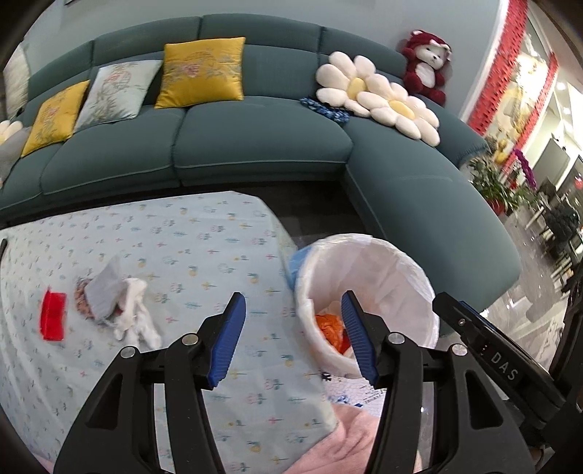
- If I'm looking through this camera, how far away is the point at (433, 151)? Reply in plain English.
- In camera coordinates, the point at (433, 151) has a depth of 37.6 inches.
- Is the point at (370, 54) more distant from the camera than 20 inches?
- yes
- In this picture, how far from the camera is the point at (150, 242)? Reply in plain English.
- The point at (150, 242) is at a depth of 13.4 inches.
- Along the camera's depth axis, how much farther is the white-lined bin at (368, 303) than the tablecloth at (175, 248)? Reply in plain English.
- With the tablecloth at (175, 248) set to zero depth, the white-lined bin at (368, 303) sits at 5.0 inches.
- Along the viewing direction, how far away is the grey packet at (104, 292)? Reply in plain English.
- The estimated depth of the grey packet at (104, 292) from the camera is 9.4 inches.
